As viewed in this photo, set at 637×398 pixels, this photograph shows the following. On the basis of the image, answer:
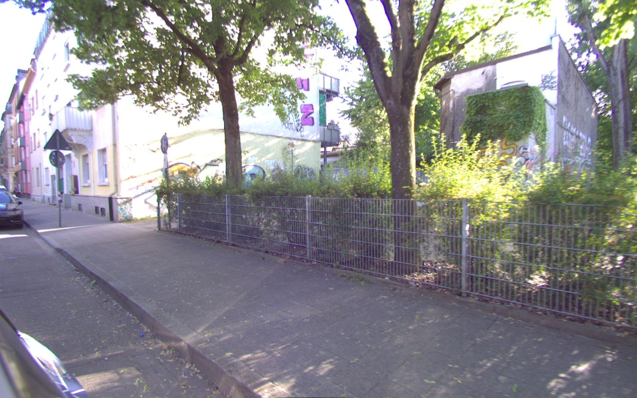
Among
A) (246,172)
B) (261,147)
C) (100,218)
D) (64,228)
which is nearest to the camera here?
(246,172)

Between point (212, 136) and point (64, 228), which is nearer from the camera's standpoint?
point (64, 228)

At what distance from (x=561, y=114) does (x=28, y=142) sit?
1872 inches

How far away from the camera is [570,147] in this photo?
18924mm

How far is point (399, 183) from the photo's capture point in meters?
4.87

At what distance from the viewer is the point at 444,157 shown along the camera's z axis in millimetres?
4477

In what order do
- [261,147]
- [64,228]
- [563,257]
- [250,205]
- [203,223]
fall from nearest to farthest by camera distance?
[563,257]
[250,205]
[203,223]
[64,228]
[261,147]

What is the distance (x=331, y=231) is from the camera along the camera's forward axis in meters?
5.27

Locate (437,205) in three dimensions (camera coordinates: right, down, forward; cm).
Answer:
(152, 9, 407)

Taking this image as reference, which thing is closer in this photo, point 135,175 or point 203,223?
point 203,223

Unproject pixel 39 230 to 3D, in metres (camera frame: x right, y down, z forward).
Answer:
(-9.98, 1.16, 12.07)

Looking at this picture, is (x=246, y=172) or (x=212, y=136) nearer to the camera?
(x=246, y=172)

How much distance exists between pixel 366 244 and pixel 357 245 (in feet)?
0.86

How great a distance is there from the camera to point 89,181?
58.0 feet

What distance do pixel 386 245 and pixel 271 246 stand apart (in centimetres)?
310

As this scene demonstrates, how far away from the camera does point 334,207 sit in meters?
5.70

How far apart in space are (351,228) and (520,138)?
10929 millimetres

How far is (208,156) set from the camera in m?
15.3

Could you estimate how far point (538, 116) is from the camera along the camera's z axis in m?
13.0

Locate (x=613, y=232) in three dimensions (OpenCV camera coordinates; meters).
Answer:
(2.59, 0.29, 2.85)

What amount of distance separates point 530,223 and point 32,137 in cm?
4394

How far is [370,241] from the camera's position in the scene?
17.0ft

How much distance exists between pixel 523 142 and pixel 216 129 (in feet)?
42.7
